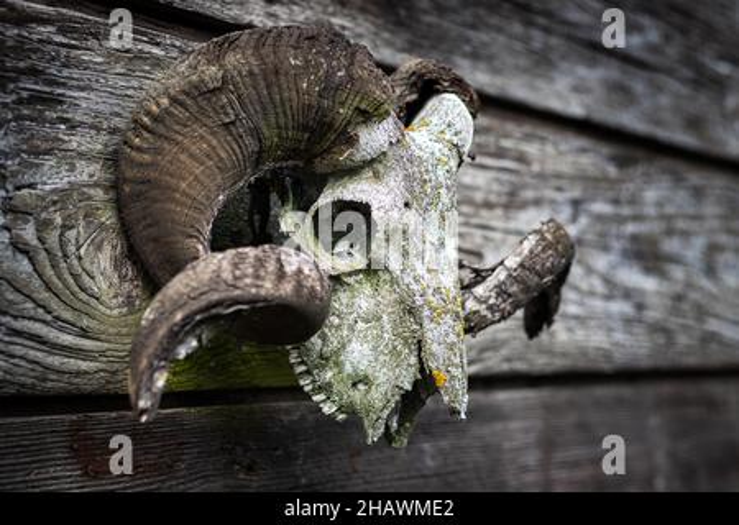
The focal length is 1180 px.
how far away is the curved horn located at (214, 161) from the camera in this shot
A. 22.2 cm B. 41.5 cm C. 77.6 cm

C. 77.6 cm

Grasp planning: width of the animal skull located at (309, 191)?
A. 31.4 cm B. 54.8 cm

A. 31.4 cm

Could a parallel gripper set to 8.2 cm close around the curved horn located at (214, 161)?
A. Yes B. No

B. No

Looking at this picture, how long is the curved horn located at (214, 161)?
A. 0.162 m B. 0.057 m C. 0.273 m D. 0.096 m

C. 0.273 m

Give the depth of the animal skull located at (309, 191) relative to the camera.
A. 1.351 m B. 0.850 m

B. 0.850 m

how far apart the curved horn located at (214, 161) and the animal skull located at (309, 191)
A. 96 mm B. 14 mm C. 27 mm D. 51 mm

A. 96 mm

